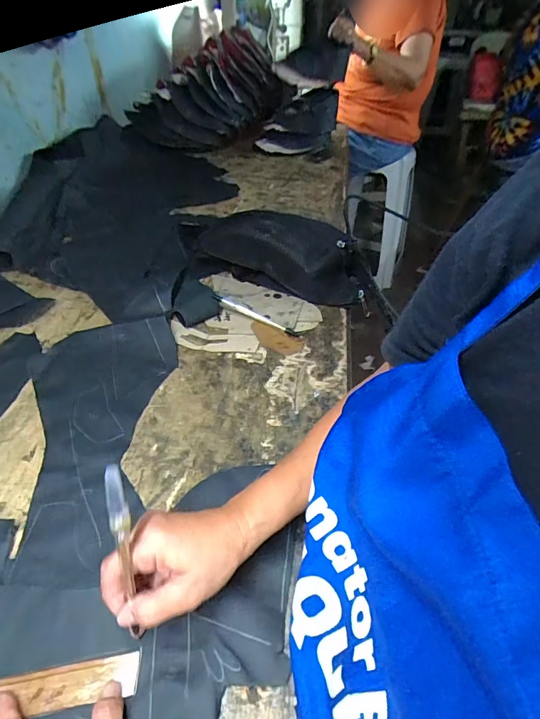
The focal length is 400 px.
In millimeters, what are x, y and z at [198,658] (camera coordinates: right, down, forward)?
(-54, 226, 303)

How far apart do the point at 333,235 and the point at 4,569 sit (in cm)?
55.2

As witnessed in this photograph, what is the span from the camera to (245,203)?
2.884 feet

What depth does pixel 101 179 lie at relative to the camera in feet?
2.72

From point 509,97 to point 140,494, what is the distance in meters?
1.75

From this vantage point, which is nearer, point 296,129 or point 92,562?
point 92,562

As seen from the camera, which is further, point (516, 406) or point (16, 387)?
point (16, 387)

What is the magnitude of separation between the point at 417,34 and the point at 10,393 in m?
1.35

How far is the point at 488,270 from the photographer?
0.20m

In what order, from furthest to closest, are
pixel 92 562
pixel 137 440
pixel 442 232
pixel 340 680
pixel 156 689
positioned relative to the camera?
pixel 442 232 → pixel 137 440 → pixel 92 562 → pixel 156 689 → pixel 340 680

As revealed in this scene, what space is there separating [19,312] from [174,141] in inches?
26.00

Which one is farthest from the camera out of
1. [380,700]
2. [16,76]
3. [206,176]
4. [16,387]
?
[206,176]

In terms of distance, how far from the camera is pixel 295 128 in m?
1.02

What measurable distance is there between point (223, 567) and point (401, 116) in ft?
4.88

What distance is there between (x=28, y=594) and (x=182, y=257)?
495mm

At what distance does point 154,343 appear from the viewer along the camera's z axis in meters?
0.53

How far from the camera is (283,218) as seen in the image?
0.61 meters

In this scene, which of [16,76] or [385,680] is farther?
[16,76]

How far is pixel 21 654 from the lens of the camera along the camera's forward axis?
303 mm

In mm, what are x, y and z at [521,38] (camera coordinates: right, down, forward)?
(801, -1021, 1279)

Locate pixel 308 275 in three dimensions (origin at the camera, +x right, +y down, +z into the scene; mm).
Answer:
(58, -124, 597)

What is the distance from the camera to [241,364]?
528 mm

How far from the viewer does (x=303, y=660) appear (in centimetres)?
27.1
